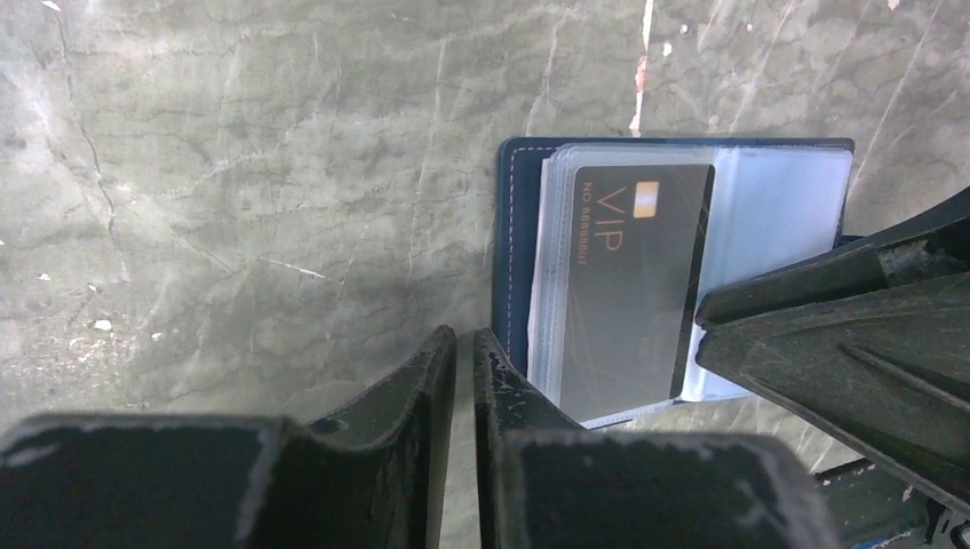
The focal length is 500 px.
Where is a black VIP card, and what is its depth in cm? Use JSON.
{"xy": [641, 205], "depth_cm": 15.2}
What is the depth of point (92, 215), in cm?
10.9
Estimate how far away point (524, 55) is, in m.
0.138
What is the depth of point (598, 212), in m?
0.147
